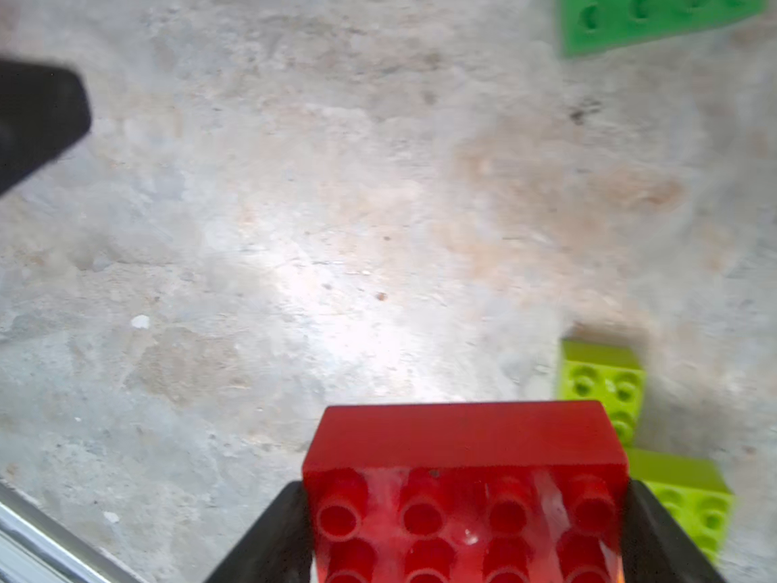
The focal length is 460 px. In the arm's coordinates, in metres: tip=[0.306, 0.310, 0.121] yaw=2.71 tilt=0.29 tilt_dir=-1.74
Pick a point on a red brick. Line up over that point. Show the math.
Red brick: pixel (463, 444)
Going straight down, the gripper lands at: (460, 500)
Error right in the picture: about 0.001 m
Error up in the picture: about 0.015 m
Picture right, in the arm's axes = (cos(yaw), sin(yaw)) = (cos(2.71), sin(2.71)) = (-0.908, 0.418)
Picture up, in the arm's axes = (-sin(yaw), cos(yaw)) = (-0.418, -0.908)
Move = error right * picture right + error up * picture up = 0.001 * (-0.908, 0.418) + 0.015 * (-0.418, -0.908) = (-0.007, -0.013) m
New position = tip + move = (0.306, 0.310) + (-0.007, -0.013) = (0.299, 0.297) m
Distance to move = sqrt((-0.007)^2 + (-0.013)^2) = 0.015 m
Lined up before the move (within 0.02 m)? 0.015 < 0.02, so yes
